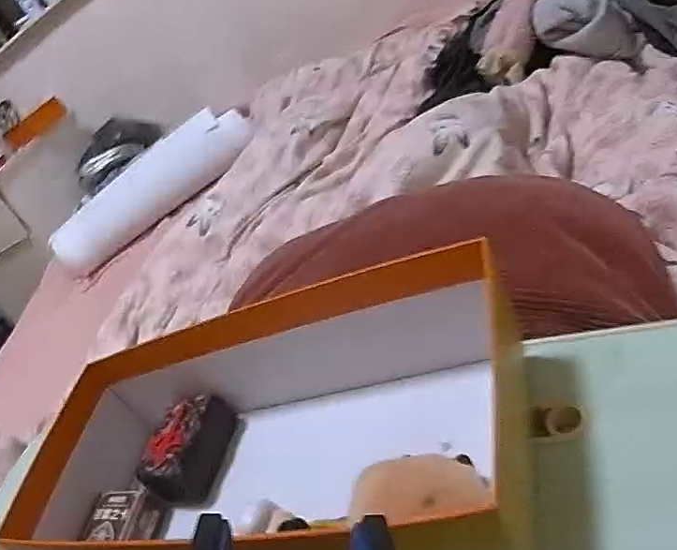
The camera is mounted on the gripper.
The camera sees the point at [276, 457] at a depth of 0.28 m.
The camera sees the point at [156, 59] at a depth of 1.27 m.
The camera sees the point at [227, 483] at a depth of 0.28 m.
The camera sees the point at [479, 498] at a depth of 0.19 m.
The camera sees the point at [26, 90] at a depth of 1.32 m.
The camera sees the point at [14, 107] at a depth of 1.35 m.
